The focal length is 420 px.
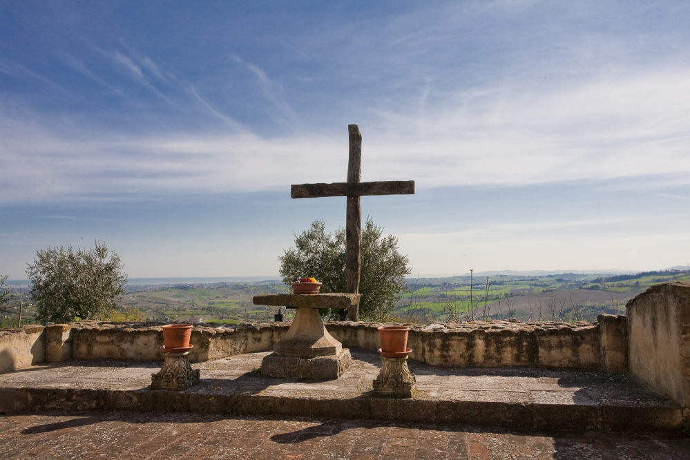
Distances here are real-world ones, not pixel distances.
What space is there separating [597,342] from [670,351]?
72.6 inches

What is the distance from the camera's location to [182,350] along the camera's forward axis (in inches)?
232

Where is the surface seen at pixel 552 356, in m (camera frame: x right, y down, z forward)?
(3.30, 2.01, 6.70)

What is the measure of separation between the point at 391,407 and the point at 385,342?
0.78m

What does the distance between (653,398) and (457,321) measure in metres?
5.31

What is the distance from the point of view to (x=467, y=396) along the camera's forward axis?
5.08m

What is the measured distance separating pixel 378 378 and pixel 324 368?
1226 millimetres

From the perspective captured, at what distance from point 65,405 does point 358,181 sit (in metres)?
6.52

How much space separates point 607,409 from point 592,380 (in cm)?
136

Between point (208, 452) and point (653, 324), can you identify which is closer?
point (208, 452)

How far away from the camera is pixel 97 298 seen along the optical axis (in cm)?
1488

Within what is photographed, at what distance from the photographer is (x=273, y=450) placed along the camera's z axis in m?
4.21

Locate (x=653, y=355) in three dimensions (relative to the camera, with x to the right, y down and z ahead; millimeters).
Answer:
(3823, 1552, 5219)

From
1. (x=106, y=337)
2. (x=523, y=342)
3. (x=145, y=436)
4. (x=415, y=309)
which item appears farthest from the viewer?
(x=415, y=309)

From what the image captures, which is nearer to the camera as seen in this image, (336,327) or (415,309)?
(336,327)

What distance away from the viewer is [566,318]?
12.5 meters

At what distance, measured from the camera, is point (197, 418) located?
5305 millimetres

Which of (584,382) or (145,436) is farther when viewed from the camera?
(584,382)

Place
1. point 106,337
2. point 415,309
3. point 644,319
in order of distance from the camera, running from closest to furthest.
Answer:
1. point 644,319
2. point 106,337
3. point 415,309

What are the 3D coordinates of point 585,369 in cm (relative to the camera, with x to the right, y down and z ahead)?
(371, 216, 651)

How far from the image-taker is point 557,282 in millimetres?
76188

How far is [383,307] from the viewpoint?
14.9 meters

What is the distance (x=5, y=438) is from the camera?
4660 millimetres
